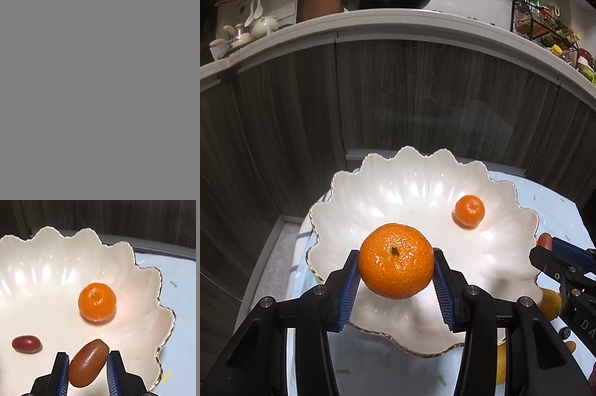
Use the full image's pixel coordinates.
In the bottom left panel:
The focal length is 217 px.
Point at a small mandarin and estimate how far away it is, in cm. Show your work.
Pixel: (96, 301)
Opposite edges: (97, 283), (97, 324)
Apparent size = 324 − 283 = 41 px
Actual size ≈ 4.8 cm
Depth = focal length × actual size / apparent size = 217 × 4.8 / 41 = 25.4 cm
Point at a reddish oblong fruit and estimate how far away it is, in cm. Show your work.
Pixel: (87, 368)
Opposite edges: (72, 385), (103, 341)
Apparent size = √((103 − 72)² + (385 − 341)²) = 54 px
Actual size ≈ 3.0 cm
Depth = focal length × actual size / apparent size = 217 × 3.0 / 54 = 12.1 cm
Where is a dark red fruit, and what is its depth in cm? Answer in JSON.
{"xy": [26, 343], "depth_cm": 22.8}
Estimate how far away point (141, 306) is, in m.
0.234
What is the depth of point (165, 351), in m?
0.235
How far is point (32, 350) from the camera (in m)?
0.231
